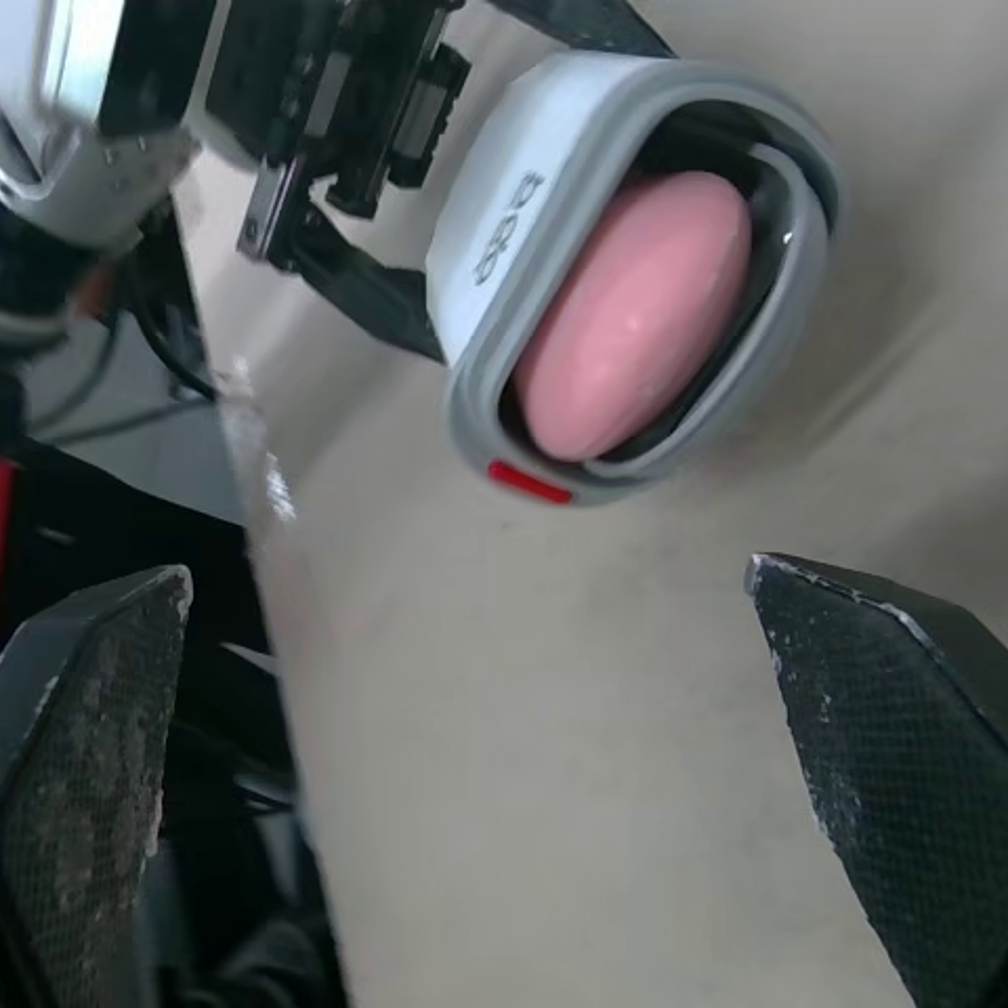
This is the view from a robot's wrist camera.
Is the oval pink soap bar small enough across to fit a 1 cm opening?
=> nope
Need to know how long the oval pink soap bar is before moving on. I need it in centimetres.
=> 4.8
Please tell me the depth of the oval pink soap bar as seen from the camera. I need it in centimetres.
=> 12.0
